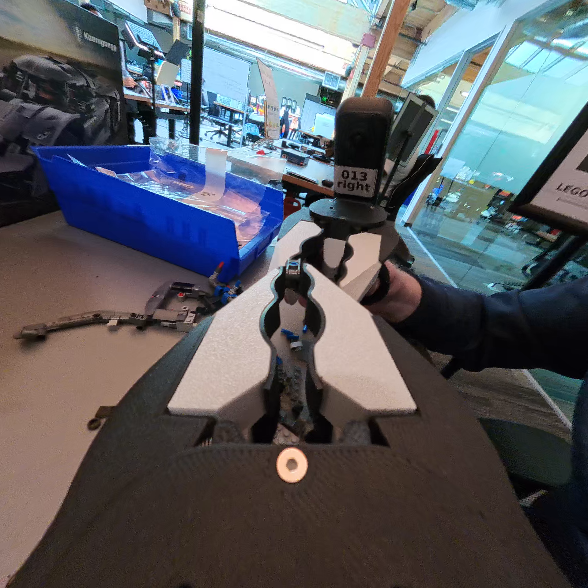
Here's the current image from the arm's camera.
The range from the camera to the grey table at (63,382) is 7.9 inches.
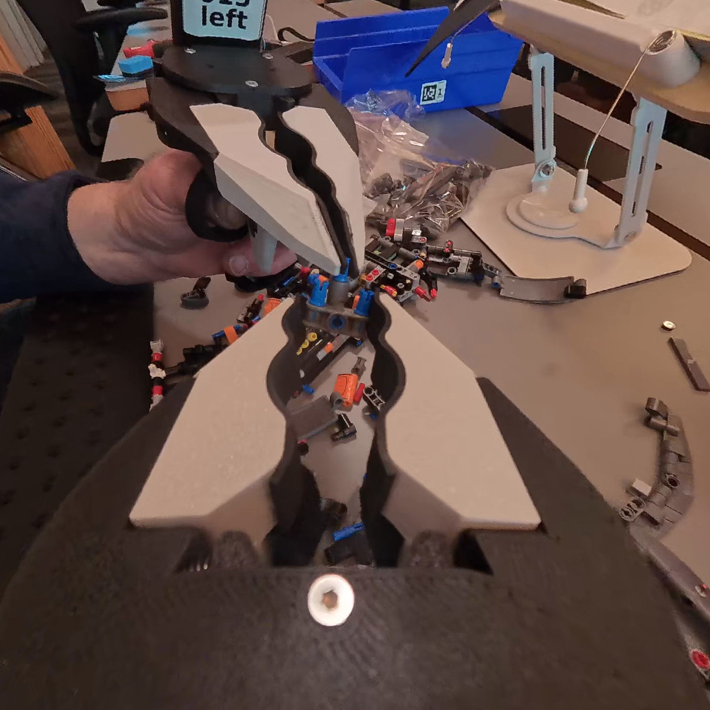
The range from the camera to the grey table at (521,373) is 11.4 inches.
